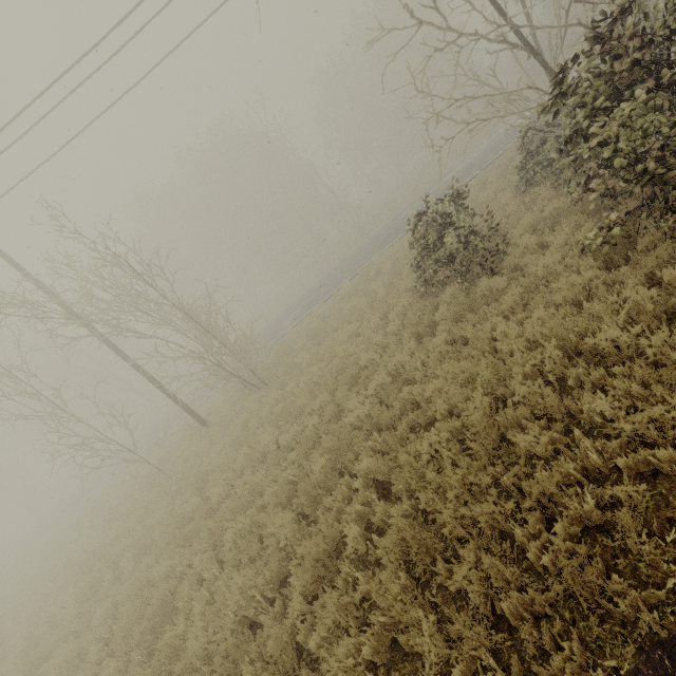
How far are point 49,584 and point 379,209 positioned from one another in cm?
3460

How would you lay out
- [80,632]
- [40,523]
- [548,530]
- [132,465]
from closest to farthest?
[548,530]
[80,632]
[132,465]
[40,523]

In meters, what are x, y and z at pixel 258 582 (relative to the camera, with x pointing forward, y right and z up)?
(5.65, -1.33, -4.09)

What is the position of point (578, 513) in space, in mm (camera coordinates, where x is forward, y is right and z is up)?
(3568, 2537, -1857)

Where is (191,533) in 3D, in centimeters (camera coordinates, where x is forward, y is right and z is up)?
(849, -368, -492)

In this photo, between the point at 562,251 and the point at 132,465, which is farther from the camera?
the point at 132,465

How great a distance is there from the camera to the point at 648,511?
3.37 metres

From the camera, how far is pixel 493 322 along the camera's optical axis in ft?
22.2

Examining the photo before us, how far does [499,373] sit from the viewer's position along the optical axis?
18.3ft

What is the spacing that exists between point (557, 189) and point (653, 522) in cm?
894

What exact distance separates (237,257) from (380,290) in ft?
92.5

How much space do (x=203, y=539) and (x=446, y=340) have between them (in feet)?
24.9

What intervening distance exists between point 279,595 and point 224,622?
1007mm

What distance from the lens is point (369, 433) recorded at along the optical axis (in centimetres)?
746

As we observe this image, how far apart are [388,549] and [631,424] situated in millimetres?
3193

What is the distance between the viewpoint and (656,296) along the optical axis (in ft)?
14.9

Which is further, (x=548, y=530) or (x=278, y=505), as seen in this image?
(x=278, y=505)

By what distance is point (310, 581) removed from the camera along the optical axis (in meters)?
4.81

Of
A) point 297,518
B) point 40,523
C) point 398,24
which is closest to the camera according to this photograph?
point 297,518

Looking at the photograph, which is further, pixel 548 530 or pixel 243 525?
pixel 243 525

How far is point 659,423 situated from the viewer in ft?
12.3
